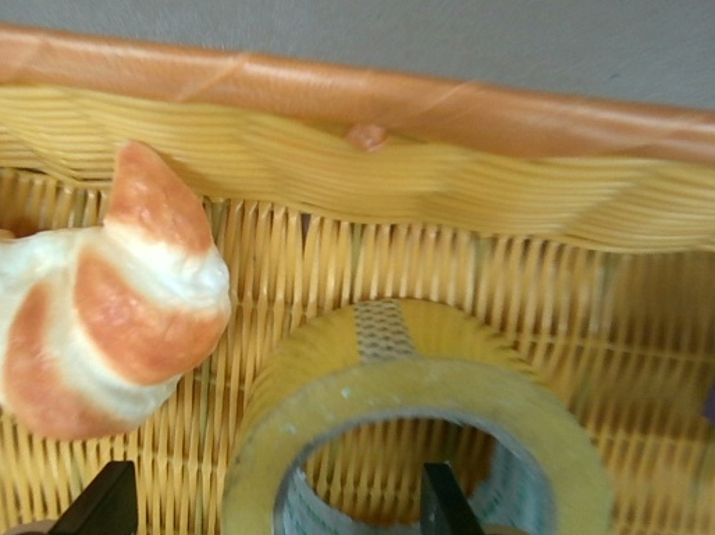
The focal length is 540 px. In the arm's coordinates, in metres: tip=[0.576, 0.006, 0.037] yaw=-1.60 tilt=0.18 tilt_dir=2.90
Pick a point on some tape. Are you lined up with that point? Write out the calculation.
Tape: at (392, 359)
Where the gripper would land: (277, 500)
Gap right in the image ≈ 0.033 m
Gap up in the image ≈ 0.051 m
Image right, in the arm's axes = (cos(yaw), sin(yaw)) = (cos(-1.60), sin(-1.60)) = (-0.029, -1.000)
Image up, in the arm's axes = (-sin(yaw), cos(yaw)) = (1.000, -0.029)
Move = gap right × image right + gap up × image up = 0.033 × (-0.029, -1.000) + 0.051 × (1.000, -0.029) = (0.050, -0.034) m
Goal = tip + move = (0.576, 0.006) + (0.050, -0.034) = (0.626, -0.028) m
Distance to move = √(0.050² + (-0.034)²) = 0.060 m
Lined up (within 0.02 m)? 0.060 ≥ 0.02, so no
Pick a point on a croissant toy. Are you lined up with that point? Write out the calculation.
Croissant toy: at (77, 325)
Where the gripper would land: (277, 500)
Gap right in the image ≈ -0.050 m
Gap up in the image ≈ 0.060 m
Image right, in the arm's axes = (cos(yaw), sin(yaw)) = (cos(-1.60), sin(-1.60)) = (-0.029, -1.000)
Image up, in the arm's axes = (-sin(yaw), cos(yaw)) = (1.000, -0.029)
Move = gap right × image right + gap up × image up = -0.050 × (-0.029, -1.000) + 0.060 × (1.000, -0.029) = (0.061, 0.048) m
Goal = tip + move = (0.576, 0.006) + (0.061, 0.048) = (0.637, 0.054) m
Distance to move = √(0.061² + 0.048²) = 0.078 m
Lined up (within 0.02 m)? 0.078 ≥ 0.02, so no
